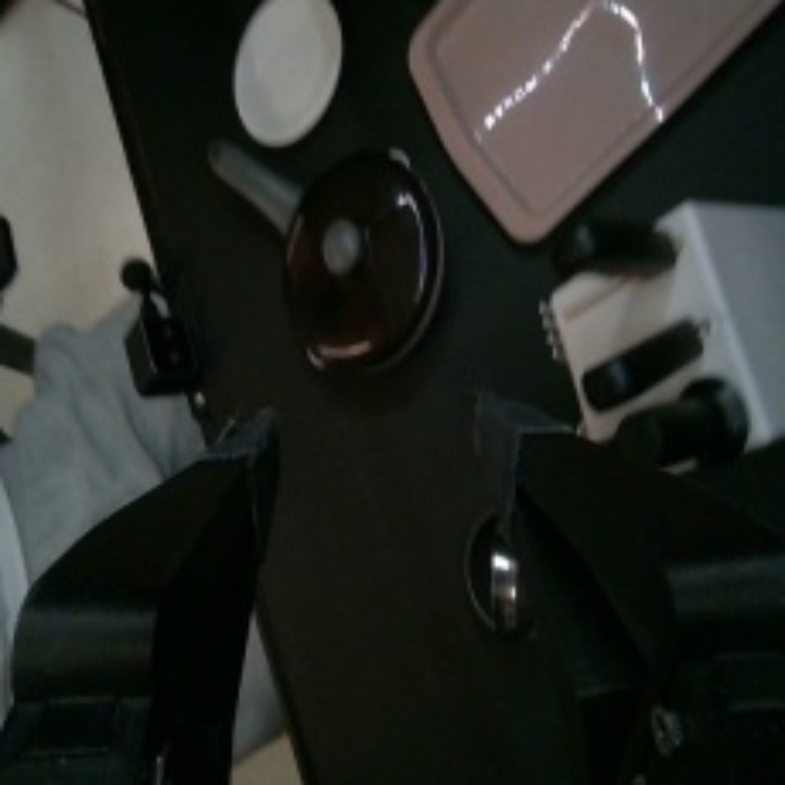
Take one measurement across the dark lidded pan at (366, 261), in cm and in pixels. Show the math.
Physical size ≈ 10.2 cm
Opposite edges: (288, 262), (425, 194)
Apparent size = sqrt((425 - 288)^2 + (262 - 194)^2) = 153 px
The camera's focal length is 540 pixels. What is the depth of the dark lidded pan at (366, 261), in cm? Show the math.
Depth = focal length * physical size / apparent size = 540 * 10.2 / 153 = 36.0 cm
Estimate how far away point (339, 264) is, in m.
0.344
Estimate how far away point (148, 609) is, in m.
0.072
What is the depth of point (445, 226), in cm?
37.5
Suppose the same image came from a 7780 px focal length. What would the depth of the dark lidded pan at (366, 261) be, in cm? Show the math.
Depth = focal length * physical size / apparent size = 7780 * 10.2 / 153 = 518.7 cm
